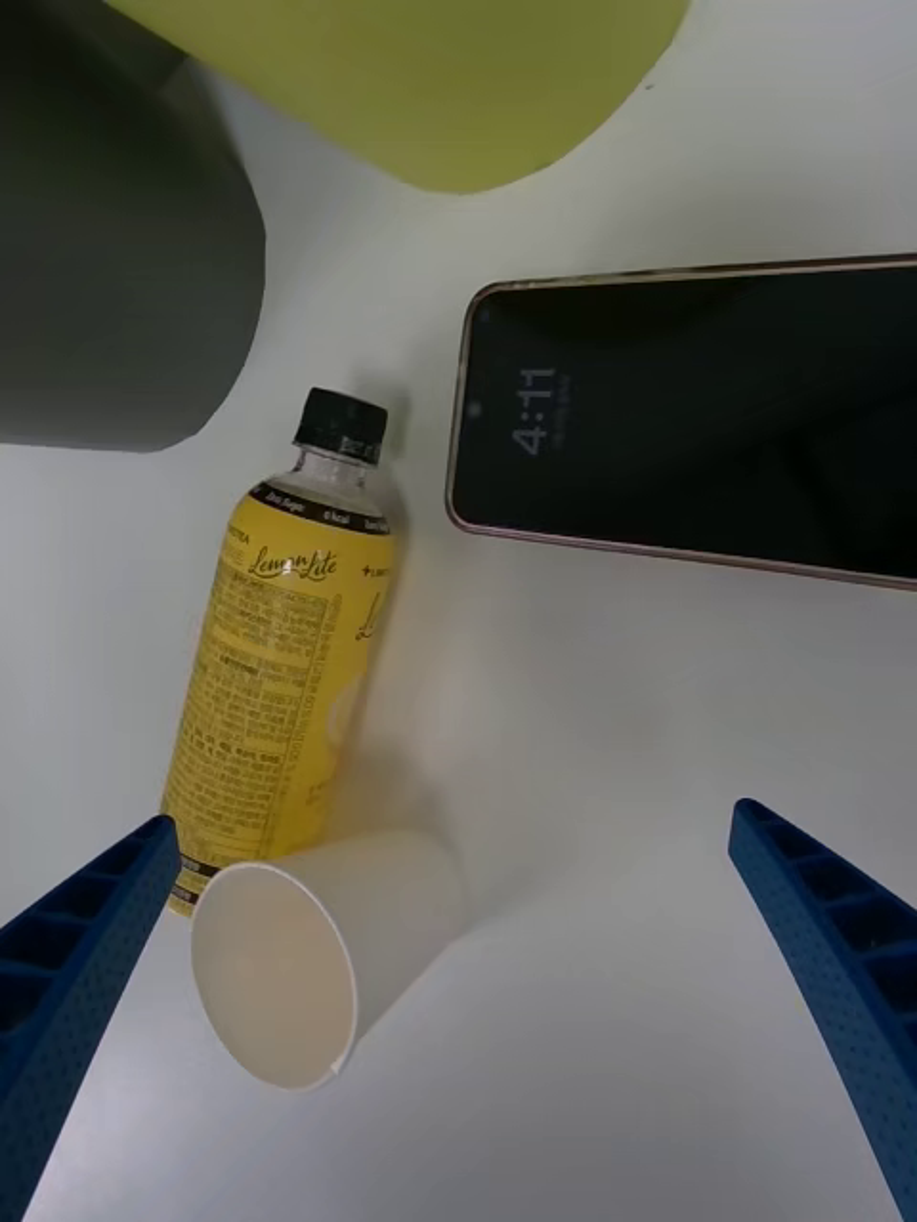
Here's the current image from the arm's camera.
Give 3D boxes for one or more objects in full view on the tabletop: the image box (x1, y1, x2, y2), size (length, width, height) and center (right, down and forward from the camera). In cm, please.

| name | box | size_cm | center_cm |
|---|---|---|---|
| white paper cup | [191, 831, 464, 1090] | [6.9, 6.7, 8.4] | [-3.9, 11.3, 26.9] |

